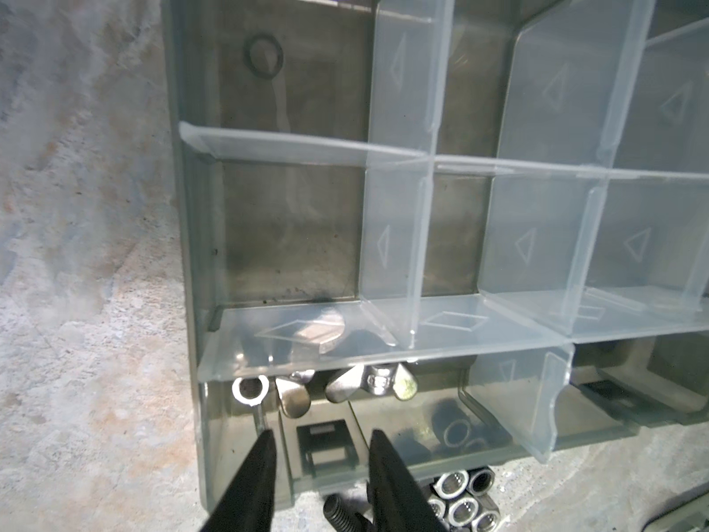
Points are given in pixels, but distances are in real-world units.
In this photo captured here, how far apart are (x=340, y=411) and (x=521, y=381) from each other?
93 millimetres

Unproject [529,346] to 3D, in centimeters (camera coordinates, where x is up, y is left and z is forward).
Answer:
(-3.0, -6.8, 12.6)

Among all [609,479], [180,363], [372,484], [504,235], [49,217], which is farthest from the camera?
[609,479]

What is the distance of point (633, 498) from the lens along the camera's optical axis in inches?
11.82

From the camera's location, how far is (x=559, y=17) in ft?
0.443

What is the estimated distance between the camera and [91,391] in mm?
127

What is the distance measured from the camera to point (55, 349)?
11.9 centimetres

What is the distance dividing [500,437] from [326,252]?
4.98 inches

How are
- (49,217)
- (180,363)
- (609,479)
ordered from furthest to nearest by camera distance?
1. (609,479)
2. (180,363)
3. (49,217)

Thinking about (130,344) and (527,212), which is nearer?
(130,344)

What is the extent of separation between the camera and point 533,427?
151 millimetres

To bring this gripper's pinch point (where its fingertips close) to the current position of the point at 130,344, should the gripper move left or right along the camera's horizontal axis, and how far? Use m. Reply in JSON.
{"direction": "left", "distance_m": 0.094}

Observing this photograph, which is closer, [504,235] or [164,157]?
[164,157]

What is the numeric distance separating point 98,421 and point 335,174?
0.161 m

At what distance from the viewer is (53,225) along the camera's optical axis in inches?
4.33

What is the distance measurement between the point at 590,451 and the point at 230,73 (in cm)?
35.4

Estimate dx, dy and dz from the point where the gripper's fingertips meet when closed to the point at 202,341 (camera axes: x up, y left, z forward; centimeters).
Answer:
(2.9, 4.0, 0.3)

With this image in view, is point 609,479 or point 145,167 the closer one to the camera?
point 145,167

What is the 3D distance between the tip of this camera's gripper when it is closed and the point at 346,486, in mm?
50

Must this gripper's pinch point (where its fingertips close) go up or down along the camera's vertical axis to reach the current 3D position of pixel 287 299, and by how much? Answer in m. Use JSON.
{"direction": "up", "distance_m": 0.037}

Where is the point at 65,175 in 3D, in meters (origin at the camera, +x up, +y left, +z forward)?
(0.034, 0.116, 0.108)

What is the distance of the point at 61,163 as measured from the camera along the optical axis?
0.107 m

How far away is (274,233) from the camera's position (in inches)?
5.48

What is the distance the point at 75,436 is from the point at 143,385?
0.039 meters

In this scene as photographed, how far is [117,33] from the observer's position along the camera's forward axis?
0.106 metres

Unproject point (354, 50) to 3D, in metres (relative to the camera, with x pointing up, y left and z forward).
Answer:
(0.088, 0.001, 0.134)

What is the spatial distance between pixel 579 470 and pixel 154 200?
35.7cm
